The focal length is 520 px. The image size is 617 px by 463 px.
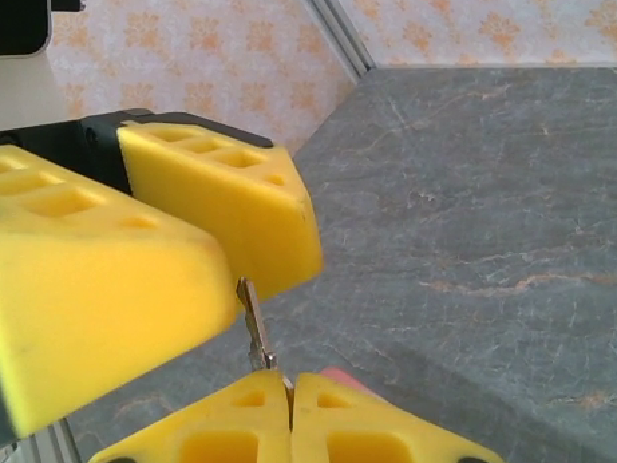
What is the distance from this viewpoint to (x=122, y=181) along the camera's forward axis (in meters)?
0.133

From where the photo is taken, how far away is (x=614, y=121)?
0.510m

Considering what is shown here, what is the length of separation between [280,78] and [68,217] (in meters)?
0.800

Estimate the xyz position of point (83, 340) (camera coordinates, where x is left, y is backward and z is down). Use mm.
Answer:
(33, -75, 16)

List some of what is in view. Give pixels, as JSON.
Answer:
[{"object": "key", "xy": [257, 329]}]

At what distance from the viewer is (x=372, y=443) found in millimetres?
74

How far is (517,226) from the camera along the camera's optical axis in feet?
1.624

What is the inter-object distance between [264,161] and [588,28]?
594 millimetres

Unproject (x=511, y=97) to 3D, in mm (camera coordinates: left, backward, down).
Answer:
(-242, -620, -161)

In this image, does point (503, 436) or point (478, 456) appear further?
point (503, 436)

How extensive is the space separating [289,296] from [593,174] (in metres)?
0.339

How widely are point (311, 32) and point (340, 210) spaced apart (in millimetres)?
358

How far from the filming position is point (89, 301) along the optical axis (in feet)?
0.244

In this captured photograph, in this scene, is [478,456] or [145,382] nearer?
[478,456]

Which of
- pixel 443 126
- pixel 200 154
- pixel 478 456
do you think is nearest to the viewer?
pixel 478 456

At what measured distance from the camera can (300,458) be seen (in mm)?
66

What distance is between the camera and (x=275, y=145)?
0.426ft

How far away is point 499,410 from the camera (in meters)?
0.399
